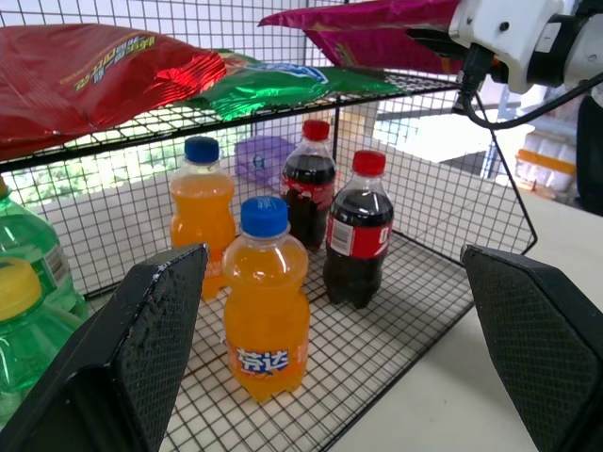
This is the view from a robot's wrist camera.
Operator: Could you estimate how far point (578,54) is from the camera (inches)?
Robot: Point (578,54) has a depth from the camera of 9.0 in.
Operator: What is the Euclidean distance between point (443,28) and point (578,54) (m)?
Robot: The straight-line distance between point (443,28) and point (578,54) is 0.084 m.
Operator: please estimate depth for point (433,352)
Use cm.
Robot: Relative to the camera, point (433,352) sits at a depth of 33.7 cm.
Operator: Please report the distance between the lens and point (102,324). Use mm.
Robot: Point (102,324) appears at a camera distance of 61 mm.
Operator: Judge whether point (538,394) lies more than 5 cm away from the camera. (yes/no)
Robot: Yes
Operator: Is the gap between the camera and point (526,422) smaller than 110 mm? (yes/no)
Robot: Yes
